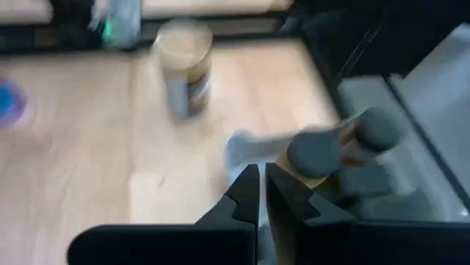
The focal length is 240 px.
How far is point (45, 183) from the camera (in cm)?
27.4
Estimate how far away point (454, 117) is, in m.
1.61
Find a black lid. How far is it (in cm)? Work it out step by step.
Pixel: (313, 155)
Edges: (312, 131), (314, 177)
Size in pixels = sqrt((314 - 312)**2 + (177 - 131)**2) = 46 px
Actual size ~ 4.4 cm
Distance from the camera = focal length * actual size / size in pixels = 240 * 4.4 / 46 = 23.0 cm
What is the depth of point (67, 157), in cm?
29.2
